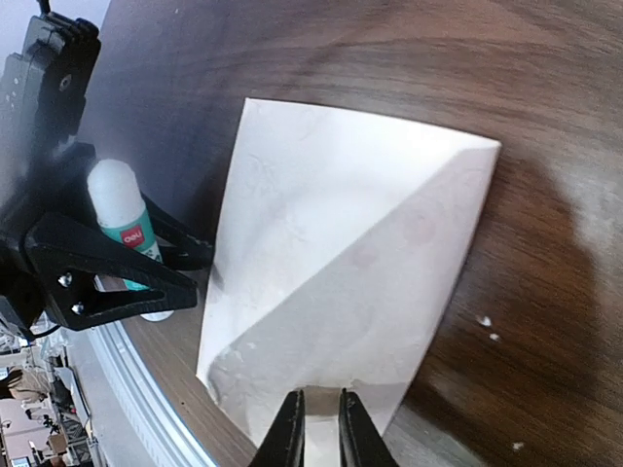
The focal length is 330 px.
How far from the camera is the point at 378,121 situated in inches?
4.07

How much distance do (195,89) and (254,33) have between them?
5.6 cm

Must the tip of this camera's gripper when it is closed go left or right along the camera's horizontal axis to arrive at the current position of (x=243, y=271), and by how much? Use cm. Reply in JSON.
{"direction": "left", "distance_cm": 3.4}

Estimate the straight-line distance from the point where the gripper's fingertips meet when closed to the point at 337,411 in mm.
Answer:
28

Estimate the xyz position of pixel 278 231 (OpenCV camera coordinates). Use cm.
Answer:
(-1.5, 0.0, 13.2)

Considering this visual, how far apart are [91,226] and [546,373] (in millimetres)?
179

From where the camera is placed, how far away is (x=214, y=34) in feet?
0.544

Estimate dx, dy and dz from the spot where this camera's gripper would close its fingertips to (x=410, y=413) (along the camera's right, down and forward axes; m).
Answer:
(0.030, 0.007, 0.006)

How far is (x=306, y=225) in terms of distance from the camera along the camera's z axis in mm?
124

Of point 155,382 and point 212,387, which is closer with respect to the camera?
point 212,387

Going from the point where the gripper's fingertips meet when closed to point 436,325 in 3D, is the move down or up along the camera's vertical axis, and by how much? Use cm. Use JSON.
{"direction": "up", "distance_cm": 2.6}

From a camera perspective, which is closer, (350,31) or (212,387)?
(350,31)

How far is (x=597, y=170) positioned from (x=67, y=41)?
0.535 ft

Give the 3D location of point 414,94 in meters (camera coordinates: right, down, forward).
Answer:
(0.031, -0.043, 0.095)

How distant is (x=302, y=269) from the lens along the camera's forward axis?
12.4cm

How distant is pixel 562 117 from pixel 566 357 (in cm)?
6.5

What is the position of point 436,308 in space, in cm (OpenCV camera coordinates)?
(3.6, 2.3, 9.3)

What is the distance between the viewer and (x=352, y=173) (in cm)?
11.0

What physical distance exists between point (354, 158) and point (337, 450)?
0.378 ft

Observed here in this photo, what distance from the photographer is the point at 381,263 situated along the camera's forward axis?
104mm

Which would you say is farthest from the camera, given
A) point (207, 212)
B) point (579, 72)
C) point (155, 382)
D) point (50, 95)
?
point (155, 382)

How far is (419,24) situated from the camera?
91 mm

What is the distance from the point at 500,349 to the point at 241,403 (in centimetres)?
13.1

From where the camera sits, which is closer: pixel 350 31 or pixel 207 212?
pixel 350 31

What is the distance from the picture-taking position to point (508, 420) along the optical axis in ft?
0.252

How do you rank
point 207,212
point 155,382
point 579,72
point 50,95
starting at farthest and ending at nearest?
point 155,382 > point 207,212 > point 50,95 > point 579,72

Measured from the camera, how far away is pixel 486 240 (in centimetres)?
8.4
